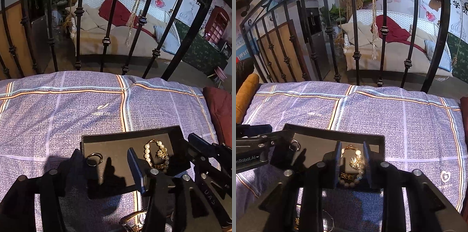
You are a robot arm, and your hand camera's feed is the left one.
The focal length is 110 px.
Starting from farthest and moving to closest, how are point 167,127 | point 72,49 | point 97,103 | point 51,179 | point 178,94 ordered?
point 72,49, point 178,94, point 97,103, point 167,127, point 51,179

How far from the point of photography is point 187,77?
58.28 inches

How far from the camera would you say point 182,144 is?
0.204m

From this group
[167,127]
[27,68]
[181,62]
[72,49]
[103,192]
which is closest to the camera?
[103,192]

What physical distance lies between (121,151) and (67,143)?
99 millimetres

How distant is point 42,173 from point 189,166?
0.276 m

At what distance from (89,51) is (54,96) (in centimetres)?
74.8

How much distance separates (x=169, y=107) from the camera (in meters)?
0.287

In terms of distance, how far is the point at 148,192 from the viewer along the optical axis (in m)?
0.063

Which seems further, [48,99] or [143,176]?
[48,99]

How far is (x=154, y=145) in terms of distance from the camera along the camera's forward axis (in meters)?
0.223

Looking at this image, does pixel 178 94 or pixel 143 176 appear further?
pixel 178 94

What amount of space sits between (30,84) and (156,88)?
1.114 ft

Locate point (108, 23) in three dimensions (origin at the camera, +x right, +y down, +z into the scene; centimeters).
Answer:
(-1.5, -34.1, 31.3)

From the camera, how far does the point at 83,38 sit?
70.5 cm

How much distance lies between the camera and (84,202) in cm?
14.0

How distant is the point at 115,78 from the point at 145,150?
0.201 m

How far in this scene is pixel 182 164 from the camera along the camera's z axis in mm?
194

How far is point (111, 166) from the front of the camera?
0.185 m

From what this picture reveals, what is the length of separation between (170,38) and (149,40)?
0.270 m

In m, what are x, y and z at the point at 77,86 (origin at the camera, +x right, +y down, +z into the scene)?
(-0.090, -0.072, 0.250)

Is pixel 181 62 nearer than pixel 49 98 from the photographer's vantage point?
No

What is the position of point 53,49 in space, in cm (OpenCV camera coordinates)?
(-26.0, -29.1, 36.7)
